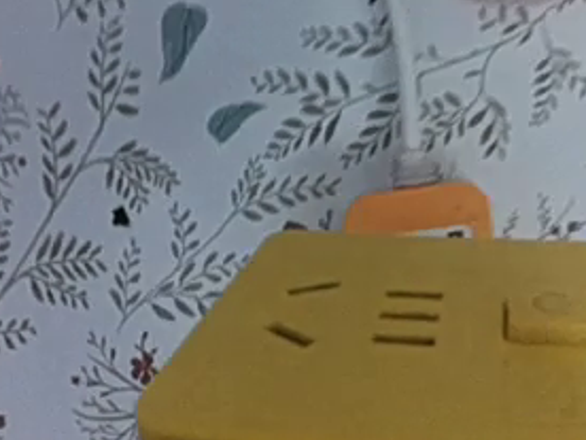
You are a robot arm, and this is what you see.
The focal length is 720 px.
> The surface at 7,115 — depth, in centimeters? A rough figure will do. Answer in JSON.
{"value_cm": 29}
> Compared with the surface at 285,217, is the surface at 207,434 closer to the camera? Answer in JSON.
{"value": true}
> Which would the camera see as farther away: the surface at 444,154 or the surface at 446,307? Answer in JSON.
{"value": "surface at 444,154"}
> depth of the surface at 228,196
Use centimeters. A rough figure will do. Answer in JSON.
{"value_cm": 28}
> Can you tell how far the surface at 572,205 is from the camera, in centimeters? A rough figure will do. Answer in JSON.
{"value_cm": 25}
